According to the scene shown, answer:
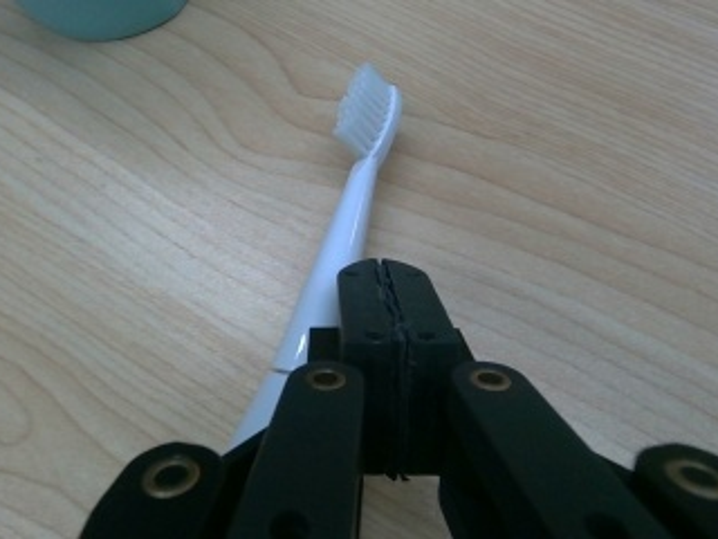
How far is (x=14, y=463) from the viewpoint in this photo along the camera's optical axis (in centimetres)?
11.2

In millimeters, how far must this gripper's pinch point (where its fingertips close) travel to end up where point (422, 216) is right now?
34

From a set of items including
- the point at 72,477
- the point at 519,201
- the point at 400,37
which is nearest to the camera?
the point at 72,477

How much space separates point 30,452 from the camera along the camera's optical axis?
113mm

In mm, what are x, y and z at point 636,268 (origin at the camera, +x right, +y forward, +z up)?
(71, 128, 0)

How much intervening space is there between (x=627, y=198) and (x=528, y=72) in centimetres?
4.9

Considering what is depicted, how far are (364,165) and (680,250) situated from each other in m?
0.086

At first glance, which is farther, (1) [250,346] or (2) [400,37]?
(2) [400,37]

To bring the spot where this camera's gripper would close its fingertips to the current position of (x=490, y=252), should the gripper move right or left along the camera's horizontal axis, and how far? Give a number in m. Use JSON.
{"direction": "right", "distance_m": 0.031}

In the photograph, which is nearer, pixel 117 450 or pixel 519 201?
pixel 117 450

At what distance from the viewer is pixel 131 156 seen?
0.142 meters

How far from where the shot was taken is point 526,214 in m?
0.134

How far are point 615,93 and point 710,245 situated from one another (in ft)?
0.170

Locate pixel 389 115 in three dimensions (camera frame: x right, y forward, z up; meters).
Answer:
(0.008, 0.134, 0.042)

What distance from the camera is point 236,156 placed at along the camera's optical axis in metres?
0.142

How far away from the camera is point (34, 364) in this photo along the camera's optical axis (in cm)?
12.0

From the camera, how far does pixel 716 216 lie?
13.3cm

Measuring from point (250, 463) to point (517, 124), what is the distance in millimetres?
121

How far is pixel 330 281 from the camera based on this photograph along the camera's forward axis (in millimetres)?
102

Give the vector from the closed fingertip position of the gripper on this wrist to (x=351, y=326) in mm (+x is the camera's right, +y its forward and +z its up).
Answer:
(-5, -31, -1)

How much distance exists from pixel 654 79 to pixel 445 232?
0.270 feet

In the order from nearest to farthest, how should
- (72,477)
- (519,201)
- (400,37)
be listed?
1. (72,477)
2. (519,201)
3. (400,37)

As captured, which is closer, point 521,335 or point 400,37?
point 521,335

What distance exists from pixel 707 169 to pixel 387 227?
0.297ft

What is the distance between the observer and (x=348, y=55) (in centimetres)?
15.4

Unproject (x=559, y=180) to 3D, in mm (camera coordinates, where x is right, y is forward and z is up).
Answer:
(55, 138, 25)

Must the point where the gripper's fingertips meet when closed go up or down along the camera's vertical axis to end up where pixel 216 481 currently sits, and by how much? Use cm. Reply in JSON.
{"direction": "down", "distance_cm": 1.6}
